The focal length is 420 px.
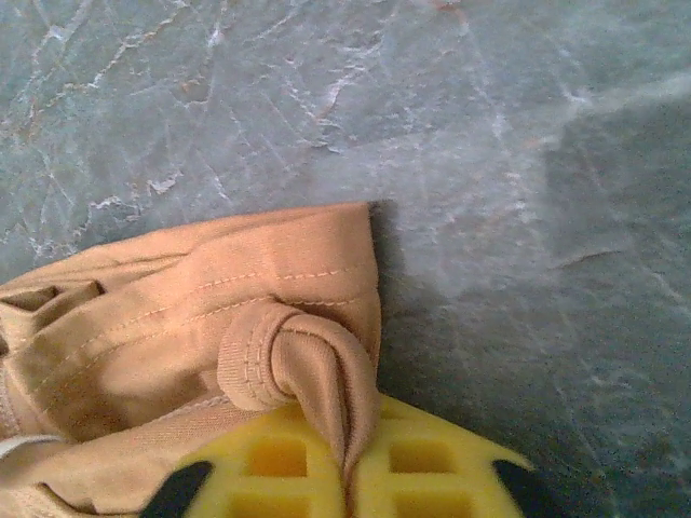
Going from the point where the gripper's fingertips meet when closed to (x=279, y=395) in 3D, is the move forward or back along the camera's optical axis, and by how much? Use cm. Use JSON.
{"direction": "back", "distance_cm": 1.8}

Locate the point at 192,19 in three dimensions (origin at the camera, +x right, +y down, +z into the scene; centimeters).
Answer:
(-3.9, -5.9, 10.5)

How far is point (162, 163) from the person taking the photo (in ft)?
0.39

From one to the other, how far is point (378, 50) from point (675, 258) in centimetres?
6.2

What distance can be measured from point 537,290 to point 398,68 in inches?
1.89

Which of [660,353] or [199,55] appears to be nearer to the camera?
[660,353]

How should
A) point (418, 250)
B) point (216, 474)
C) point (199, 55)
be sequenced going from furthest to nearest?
1. point (199, 55)
2. point (418, 250)
3. point (216, 474)

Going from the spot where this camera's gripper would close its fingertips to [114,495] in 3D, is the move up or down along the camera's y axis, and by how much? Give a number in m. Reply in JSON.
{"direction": "down", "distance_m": 0.032}

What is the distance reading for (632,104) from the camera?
6.2 cm

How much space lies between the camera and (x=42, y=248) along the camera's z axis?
6.45 inches

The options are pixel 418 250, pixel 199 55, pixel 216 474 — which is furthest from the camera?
pixel 199 55

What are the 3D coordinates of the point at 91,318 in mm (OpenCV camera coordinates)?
(-73, 18, 117)

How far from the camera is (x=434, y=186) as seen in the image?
7.9 cm

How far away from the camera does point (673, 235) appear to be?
62 mm

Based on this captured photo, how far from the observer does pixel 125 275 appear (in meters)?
0.12

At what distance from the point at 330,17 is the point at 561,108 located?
0.160ft

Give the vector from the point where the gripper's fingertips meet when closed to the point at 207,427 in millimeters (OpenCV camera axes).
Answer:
(-33, 4, 2)

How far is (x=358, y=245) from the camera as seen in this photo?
3.22 inches

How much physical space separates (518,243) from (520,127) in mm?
19

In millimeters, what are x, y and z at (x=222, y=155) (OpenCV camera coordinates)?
(-32, -25, 106)

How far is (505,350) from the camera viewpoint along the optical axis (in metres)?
0.08

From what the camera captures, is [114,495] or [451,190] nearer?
[451,190]

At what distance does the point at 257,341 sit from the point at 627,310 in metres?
0.06

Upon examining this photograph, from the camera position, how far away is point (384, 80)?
3.20 inches

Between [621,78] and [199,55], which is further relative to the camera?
[199,55]

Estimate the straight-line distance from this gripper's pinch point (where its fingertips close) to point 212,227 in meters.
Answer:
0.06

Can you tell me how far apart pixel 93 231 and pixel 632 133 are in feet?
0.50
